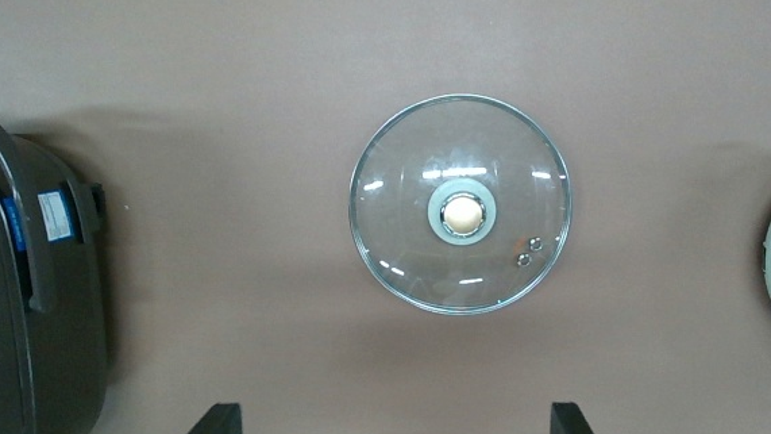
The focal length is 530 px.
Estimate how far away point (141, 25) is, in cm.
54.5
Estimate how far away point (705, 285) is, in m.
0.574
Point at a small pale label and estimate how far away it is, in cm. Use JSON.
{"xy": [57, 217], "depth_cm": 47.6}
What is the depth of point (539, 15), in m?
0.537
